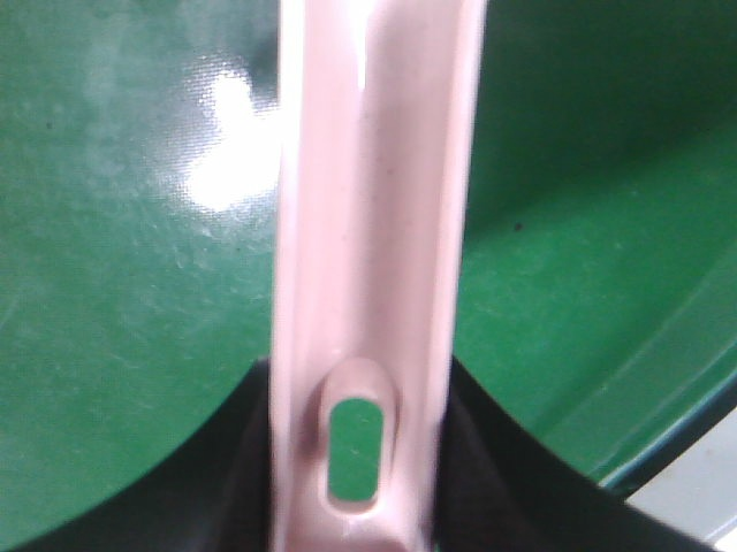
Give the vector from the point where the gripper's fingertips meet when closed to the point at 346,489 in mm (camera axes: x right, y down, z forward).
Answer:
(-4, 64, 106)

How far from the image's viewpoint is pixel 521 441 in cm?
8.3

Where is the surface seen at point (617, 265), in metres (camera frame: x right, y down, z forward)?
(0.081, 0.005, 0.177)

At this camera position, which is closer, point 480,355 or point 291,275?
point 291,275

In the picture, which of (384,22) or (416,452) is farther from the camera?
(384,22)

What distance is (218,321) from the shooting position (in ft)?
0.655

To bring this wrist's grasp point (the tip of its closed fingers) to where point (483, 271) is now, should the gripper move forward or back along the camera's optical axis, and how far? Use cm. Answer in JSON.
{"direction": "forward", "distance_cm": 6.2}

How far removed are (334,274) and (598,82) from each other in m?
0.093

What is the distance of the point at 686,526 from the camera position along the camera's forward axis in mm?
205

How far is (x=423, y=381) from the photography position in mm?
100

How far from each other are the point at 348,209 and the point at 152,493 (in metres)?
0.061

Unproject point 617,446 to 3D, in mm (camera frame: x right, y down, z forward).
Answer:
(97, 72, 212)

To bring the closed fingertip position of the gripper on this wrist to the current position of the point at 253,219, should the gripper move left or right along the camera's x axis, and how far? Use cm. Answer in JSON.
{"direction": "left", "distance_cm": 3.2}

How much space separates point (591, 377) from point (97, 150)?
177 millimetres

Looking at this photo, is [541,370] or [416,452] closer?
[416,452]

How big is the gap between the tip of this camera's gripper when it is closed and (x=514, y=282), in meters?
0.083

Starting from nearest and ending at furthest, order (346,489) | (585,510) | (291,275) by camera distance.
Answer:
1. (585,510)
2. (291,275)
3. (346,489)

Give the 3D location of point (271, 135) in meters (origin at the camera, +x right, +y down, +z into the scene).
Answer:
(-0.024, -0.034, 0.167)

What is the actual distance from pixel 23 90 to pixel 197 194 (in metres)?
0.056

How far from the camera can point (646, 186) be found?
6.48 inches

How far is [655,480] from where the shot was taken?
0.671ft

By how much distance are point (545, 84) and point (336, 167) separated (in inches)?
2.96

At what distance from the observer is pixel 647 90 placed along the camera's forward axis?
15.3cm

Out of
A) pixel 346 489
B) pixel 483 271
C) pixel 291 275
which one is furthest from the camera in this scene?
pixel 346 489

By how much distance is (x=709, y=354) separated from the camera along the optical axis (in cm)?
19.0

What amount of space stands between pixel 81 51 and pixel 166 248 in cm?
6.3

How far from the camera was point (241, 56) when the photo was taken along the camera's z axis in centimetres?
15.7
